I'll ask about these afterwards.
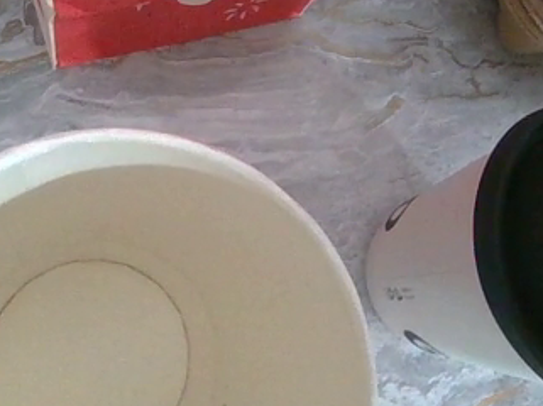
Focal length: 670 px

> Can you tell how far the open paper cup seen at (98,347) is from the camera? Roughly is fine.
211 mm.
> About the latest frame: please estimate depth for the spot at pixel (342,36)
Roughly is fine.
297 mm.
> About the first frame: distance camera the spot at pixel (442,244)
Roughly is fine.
210 mm.
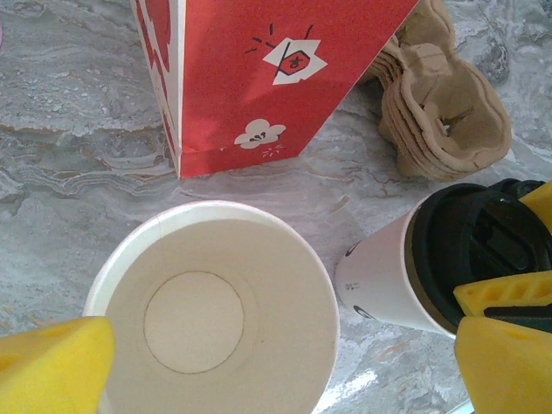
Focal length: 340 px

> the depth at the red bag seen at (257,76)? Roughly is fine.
177 mm.
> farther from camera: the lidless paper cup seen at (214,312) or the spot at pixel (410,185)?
The spot at pixel (410,185).
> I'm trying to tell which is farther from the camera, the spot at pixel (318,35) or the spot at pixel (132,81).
The spot at pixel (132,81).
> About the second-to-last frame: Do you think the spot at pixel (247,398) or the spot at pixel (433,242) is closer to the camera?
The spot at pixel (247,398).
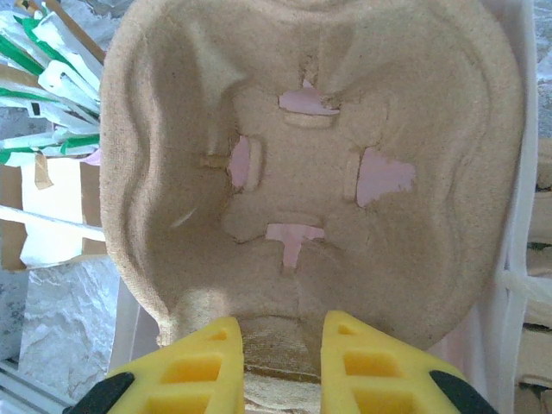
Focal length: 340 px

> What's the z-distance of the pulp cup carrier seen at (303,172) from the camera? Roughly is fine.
121 mm.
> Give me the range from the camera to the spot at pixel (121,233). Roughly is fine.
91 mm.
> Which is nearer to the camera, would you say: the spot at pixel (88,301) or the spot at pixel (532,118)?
The spot at pixel (532,118).
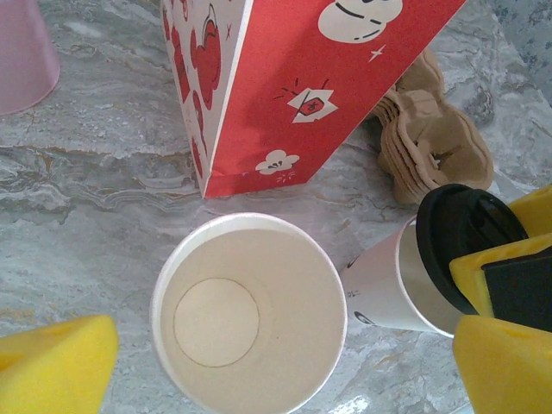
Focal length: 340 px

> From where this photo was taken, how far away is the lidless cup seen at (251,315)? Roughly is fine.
248 mm.
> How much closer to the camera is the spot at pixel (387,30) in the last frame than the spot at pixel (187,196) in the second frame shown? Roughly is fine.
105 mm.
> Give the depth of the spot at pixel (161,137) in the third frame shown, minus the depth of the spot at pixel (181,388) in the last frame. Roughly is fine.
-35 mm.
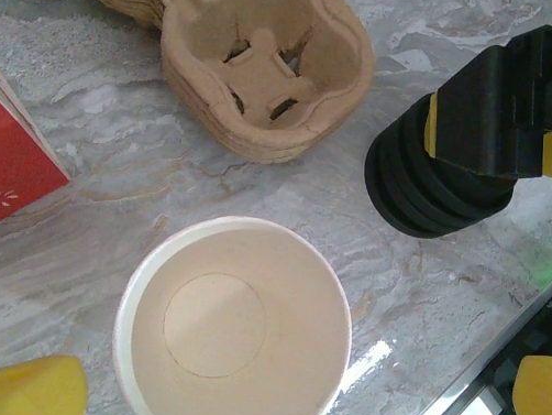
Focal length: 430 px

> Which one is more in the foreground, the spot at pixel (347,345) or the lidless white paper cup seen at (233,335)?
The spot at pixel (347,345).
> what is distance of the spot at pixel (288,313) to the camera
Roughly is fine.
229 mm.
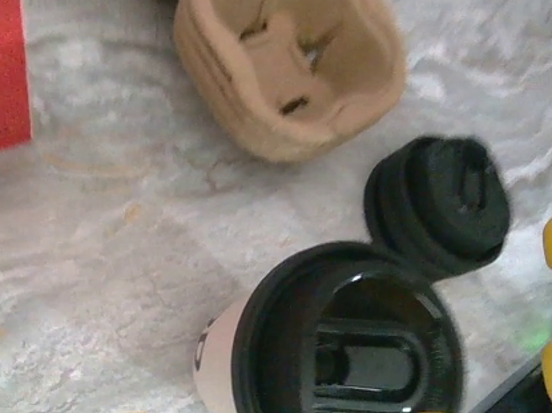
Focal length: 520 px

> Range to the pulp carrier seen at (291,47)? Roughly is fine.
301 mm.
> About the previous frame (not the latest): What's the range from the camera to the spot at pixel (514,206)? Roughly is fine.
331 mm.
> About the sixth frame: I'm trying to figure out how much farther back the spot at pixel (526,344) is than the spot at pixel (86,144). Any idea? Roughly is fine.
89 mm.
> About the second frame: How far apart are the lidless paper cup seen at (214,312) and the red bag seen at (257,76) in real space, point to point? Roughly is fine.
143 mm.
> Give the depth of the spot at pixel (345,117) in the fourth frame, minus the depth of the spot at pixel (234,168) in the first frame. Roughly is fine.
121 mm.
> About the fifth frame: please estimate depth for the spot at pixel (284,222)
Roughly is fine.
287 mm.
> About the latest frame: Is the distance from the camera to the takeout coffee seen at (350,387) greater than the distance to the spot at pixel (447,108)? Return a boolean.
False
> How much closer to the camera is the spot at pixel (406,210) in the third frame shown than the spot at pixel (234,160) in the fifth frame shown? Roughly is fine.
193 mm.
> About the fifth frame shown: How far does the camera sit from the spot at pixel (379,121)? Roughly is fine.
321 mm.
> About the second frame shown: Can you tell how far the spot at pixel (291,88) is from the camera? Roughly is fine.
198 mm.
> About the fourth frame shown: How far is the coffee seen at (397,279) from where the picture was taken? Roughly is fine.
220 mm.
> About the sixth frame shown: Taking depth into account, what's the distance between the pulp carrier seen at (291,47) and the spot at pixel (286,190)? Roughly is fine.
81 mm.
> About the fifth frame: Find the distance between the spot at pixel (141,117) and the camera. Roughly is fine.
283 mm.
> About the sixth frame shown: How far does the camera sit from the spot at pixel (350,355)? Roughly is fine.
161 mm.
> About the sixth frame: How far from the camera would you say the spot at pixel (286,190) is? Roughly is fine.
311 mm.
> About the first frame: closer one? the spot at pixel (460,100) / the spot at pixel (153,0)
The spot at pixel (153,0).
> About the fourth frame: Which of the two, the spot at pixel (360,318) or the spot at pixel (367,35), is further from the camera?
The spot at pixel (360,318).
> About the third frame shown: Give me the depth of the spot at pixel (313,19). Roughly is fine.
84 mm.
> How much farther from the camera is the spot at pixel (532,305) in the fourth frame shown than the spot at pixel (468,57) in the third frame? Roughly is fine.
68 mm.
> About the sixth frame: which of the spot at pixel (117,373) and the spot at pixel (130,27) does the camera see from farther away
The spot at pixel (130,27).
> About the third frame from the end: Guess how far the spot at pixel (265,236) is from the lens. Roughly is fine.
178 mm.
